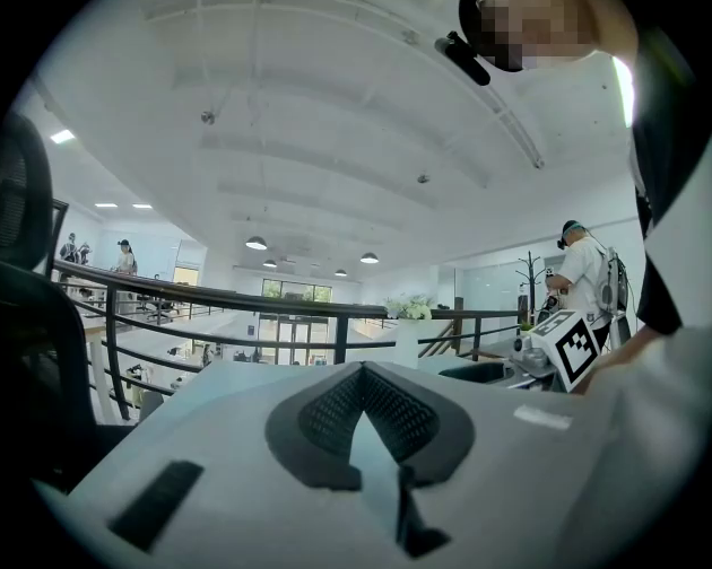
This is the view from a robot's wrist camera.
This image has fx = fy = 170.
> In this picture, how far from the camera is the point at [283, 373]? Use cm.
Around 57.8 centimeters.
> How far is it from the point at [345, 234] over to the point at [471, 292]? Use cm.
Around 480.7 centimeters.
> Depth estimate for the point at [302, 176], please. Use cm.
Around 351.6 centimeters.
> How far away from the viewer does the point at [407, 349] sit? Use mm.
Around 605 millimeters.
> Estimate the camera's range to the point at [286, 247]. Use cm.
Around 631.8 centimeters.
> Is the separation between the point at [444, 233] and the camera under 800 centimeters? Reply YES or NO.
YES.
